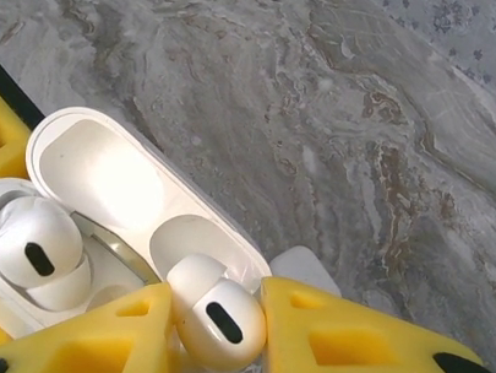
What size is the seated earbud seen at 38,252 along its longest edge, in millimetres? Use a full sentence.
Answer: From one end to the other, the seated earbud seen at 38,252 is roughly 23 millimetres.
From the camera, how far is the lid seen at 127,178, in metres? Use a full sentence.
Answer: The range from the camera to the lid seen at 127,178 is 0.096 metres.
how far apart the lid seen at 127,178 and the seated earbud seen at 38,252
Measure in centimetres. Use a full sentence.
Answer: In the real scene, the lid seen at 127,178 and the seated earbud seen at 38,252 are separated by 2.2 centimetres, point to point.
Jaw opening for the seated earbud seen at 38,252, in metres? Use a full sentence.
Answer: In reality, the seated earbud seen at 38,252 is 0.015 metres wide.
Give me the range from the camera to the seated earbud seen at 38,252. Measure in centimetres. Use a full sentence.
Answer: From the viewpoint of this photo, the seated earbud seen at 38,252 is 8.3 centimetres away.
